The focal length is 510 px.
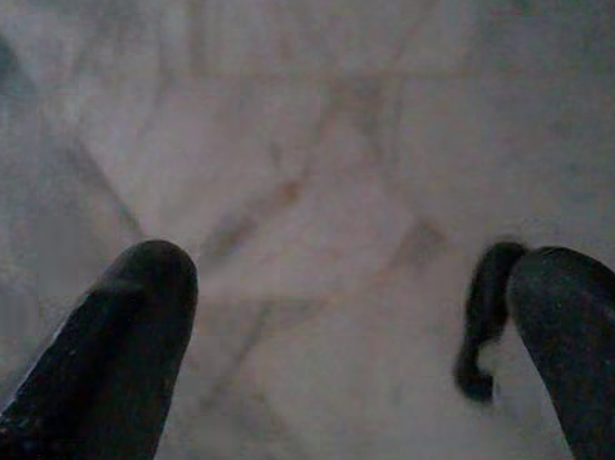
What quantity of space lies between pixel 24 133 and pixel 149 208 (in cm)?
23.1

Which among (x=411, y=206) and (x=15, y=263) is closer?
(x=411, y=206)

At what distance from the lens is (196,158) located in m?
0.71

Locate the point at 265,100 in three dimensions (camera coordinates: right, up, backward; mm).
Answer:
(-55, 173, -691)

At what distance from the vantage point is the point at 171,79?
0.72 metres

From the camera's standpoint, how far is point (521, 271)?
99 millimetres

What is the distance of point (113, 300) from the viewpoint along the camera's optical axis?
0.08 meters

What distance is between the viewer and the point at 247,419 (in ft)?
2.31

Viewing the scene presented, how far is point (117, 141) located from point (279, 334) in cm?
35.8

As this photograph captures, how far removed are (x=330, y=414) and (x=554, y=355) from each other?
63.4 cm

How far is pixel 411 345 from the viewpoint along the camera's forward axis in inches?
25.61

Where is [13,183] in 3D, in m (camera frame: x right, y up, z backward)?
(-0.438, 0.069, -0.774)

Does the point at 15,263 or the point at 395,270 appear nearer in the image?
the point at 395,270

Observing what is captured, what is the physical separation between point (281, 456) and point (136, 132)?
0.50 m

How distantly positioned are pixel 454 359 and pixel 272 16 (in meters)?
0.51

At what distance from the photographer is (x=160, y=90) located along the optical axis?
723 millimetres

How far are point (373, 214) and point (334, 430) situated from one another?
29.3 cm

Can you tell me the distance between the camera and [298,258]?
2.235ft

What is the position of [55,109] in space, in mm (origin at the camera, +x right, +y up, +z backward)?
(-367, 176, -758)

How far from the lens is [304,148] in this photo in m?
0.68
